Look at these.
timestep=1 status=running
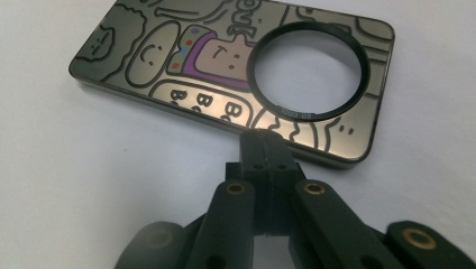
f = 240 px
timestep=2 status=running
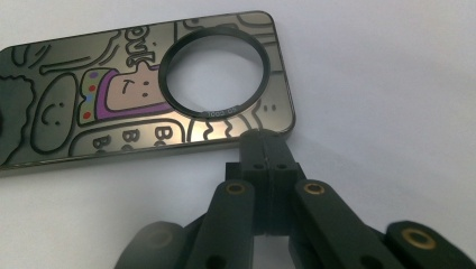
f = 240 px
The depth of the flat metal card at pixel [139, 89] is one hundred eighteen millimetres.
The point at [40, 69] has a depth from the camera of one hundred thirty-six millimetres.
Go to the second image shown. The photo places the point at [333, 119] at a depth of one hundred twenty-two millimetres.
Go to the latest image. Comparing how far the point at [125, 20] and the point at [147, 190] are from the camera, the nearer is the point at [147, 190].
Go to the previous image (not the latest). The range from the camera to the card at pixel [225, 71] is one hundred sixteen millimetres.
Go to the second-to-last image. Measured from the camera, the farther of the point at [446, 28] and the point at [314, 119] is the point at [446, 28].
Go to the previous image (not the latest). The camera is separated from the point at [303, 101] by one hundred twenty-eight millimetres.
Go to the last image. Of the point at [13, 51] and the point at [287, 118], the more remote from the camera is the point at [13, 51].
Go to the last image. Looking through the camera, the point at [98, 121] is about one hundred twelve millimetres away.
